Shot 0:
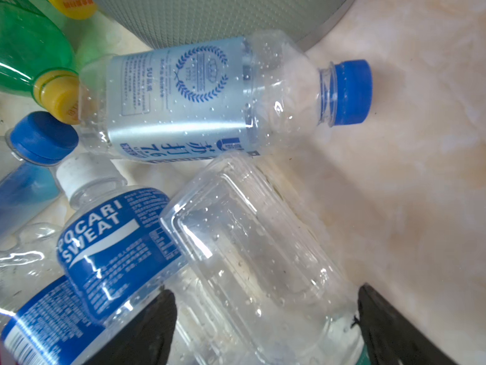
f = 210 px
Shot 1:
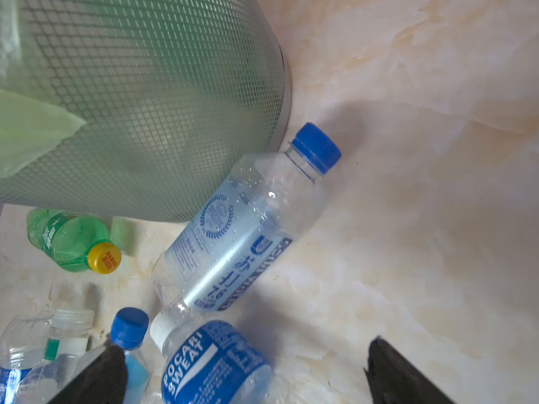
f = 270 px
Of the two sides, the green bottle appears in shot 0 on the left.
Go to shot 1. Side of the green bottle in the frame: left.
